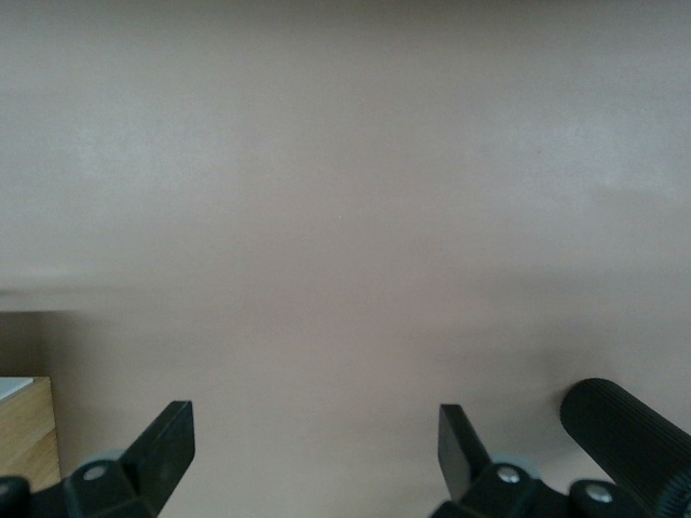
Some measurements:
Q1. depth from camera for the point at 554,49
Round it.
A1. About 0.51 meters

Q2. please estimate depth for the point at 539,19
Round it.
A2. About 0.50 meters

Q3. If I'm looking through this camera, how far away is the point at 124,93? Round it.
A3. About 0.51 meters

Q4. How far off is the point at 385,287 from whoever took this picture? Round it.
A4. About 0.55 meters

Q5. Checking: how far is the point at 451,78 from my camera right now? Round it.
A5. About 0.51 meters

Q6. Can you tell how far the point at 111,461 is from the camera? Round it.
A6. About 0.11 meters

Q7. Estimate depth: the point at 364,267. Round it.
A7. About 0.55 meters

